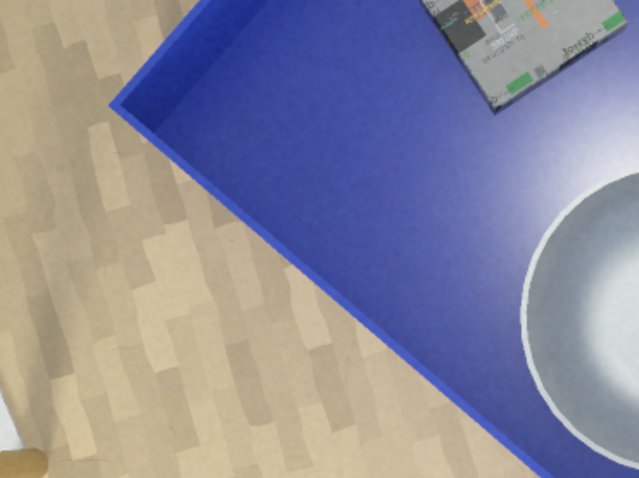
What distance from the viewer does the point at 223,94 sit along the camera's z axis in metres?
1.22

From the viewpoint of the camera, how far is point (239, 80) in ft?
4.02

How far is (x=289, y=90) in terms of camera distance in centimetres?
122.2

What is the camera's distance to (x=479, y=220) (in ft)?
3.97

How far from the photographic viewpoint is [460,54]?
1.19 m

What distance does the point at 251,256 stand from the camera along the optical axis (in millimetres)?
1220

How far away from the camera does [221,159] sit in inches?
48.10

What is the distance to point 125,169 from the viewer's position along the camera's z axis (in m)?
1.23
